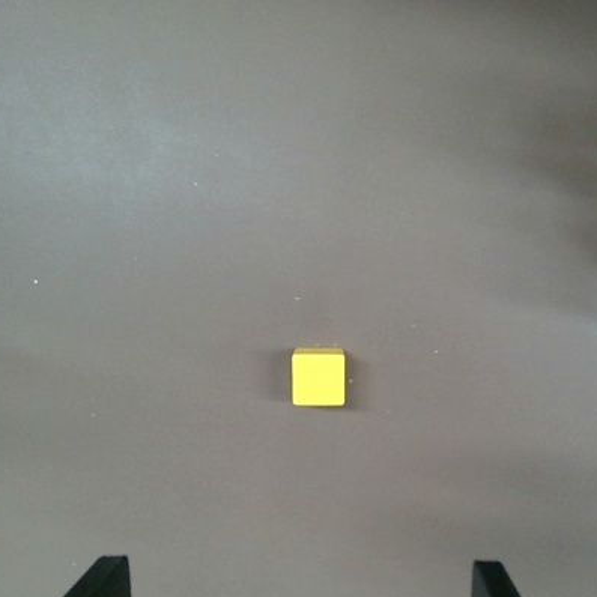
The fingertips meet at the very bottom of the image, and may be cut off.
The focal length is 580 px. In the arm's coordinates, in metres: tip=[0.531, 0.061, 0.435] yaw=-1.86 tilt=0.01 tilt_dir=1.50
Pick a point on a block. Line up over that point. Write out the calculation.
Block: at (319, 378)
Spot straight below the gripper: (334, 377)
Error right in the picture: about -0.014 m
Error up in the picture: about -0.001 m
Picture right, in the arm's axes = (cos(yaw), sin(yaw)) = (cos(-1.86), sin(-1.86)) = (-0.285, -0.958)
Picture up, in the arm's axes = (-sin(yaw), cos(yaw)) = (0.958, -0.285)
Move = error right * picture right + error up * picture up = -0.014 * (-0.285, -0.958) + (-0.001) * (0.958, -0.285) = (0.003, 0.014) m
Goal = tip + move = (0.531, 0.061) + (0.003, 0.014) = (0.534, 0.075) m
Length of the move = sqrt(0.003^2 + 0.014^2) = 0.014 m
Lined up before moving (within 0.02 m)? 0.014 < 0.02, so yes
